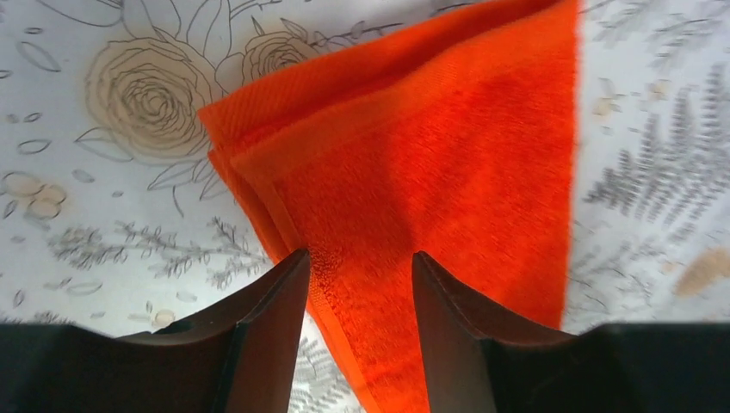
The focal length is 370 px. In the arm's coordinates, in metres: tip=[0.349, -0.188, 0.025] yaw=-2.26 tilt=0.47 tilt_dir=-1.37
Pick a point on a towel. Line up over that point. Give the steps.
Towel: pixel (391, 152)
Spot straight below the gripper: (353, 245)
Error right in the image ~ 0.016 m
Error up in the image ~ 0.039 m
Image right, in the arm's axes = (cos(yaw), sin(yaw)) = (cos(-2.26), sin(-2.26)) = (-0.636, -0.772)
Image up, in the arm's axes = (-sin(yaw), cos(yaw)) = (0.772, -0.636)
Move = error right * image right + error up * image up = 0.016 * (-0.636, -0.772) + 0.039 * (0.772, -0.636) = (0.020, -0.037) m
Target = tip + move = (0.349, -0.188) + (0.020, -0.037) = (0.369, -0.225) m
Distance to move = sqrt(0.020**2 + (-0.037)**2) = 0.042 m
Lined up before moving (within 0.02 m)? 0.042 >= 0.02, so no
